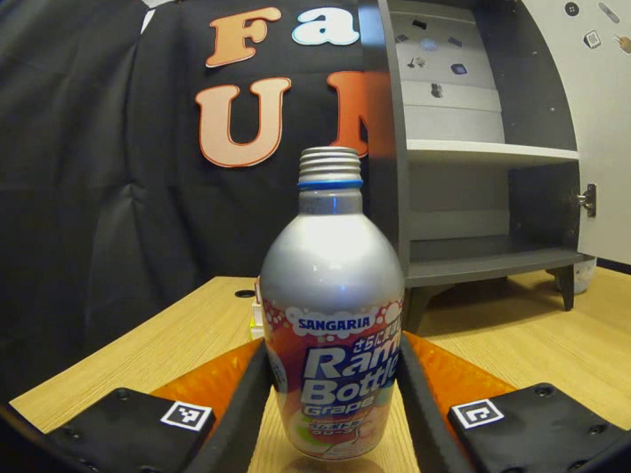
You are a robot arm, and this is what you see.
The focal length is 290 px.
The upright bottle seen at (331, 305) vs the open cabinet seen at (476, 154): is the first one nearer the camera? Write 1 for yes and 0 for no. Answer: 1
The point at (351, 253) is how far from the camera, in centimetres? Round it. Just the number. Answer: 10
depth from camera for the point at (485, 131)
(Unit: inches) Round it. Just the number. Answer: 23
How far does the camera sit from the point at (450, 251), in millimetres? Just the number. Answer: 495
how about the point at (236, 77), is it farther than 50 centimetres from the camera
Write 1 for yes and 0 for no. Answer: 1
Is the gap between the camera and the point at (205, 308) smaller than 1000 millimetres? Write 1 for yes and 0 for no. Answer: 1
